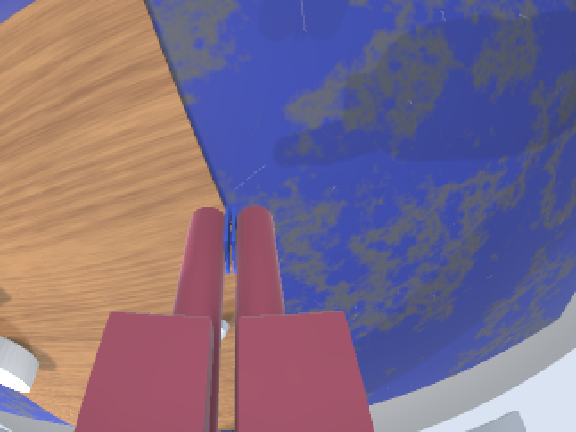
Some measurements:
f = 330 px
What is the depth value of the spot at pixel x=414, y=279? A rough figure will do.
That's 8in.
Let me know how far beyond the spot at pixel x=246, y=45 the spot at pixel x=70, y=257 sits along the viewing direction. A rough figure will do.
I'd say 2in.
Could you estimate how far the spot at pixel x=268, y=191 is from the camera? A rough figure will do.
The spot at pixel x=268, y=191 sits about 6in away.
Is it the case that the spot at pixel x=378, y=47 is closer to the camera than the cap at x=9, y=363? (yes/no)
Yes
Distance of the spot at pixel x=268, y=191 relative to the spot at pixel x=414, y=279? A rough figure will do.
roughly 5in
